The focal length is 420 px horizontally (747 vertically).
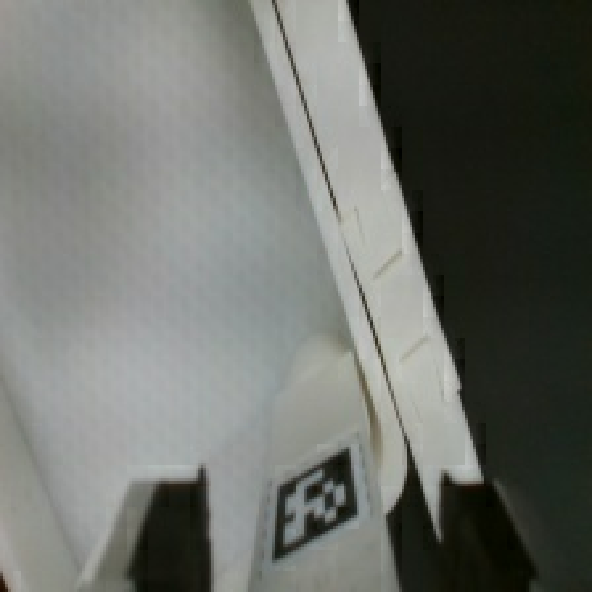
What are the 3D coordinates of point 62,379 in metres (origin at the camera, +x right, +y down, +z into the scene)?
(-0.104, 0.022, 0.183)

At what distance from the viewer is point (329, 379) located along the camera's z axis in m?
0.143

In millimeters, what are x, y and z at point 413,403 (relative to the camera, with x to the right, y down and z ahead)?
(42, 23, 154)

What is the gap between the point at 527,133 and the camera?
0.555 feet

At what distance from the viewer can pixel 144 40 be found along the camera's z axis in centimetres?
16.6

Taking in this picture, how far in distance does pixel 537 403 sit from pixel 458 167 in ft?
0.226

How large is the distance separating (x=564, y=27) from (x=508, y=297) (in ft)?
0.207

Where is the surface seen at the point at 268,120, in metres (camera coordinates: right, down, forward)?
(-0.013, -0.039, 0.168)

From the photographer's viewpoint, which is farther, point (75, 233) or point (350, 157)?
point (75, 233)

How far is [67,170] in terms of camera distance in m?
0.172

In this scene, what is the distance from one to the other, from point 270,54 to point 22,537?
15.2cm

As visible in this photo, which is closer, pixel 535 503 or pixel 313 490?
pixel 313 490

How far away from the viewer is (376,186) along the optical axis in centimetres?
14.5

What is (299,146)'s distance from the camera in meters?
0.145

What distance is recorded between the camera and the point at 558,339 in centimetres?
17.9

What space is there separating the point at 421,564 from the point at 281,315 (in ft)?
0.304

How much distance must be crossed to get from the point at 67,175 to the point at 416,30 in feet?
0.476

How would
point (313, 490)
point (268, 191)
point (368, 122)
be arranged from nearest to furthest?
point (313, 490), point (368, 122), point (268, 191)

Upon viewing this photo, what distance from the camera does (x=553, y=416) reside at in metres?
0.183

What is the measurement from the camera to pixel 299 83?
0.144 metres

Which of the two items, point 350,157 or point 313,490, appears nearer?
point 313,490

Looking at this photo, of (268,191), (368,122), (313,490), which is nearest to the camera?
(313,490)

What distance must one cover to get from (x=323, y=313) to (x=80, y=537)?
0.126 meters
